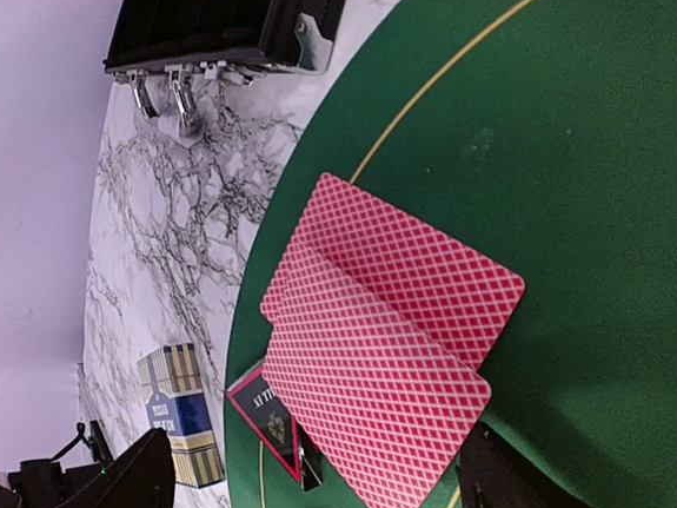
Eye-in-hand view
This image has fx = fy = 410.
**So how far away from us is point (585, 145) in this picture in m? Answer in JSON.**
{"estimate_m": 0.089}

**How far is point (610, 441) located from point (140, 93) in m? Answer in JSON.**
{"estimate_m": 0.342}

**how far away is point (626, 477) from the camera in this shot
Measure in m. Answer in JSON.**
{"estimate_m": 0.077}

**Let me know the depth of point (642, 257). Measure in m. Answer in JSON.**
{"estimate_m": 0.080}

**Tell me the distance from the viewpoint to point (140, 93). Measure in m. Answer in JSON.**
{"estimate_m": 0.273}

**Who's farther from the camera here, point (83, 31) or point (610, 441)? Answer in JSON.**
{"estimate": "point (83, 31)"}

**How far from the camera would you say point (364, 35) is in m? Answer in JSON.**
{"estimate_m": 0.143}

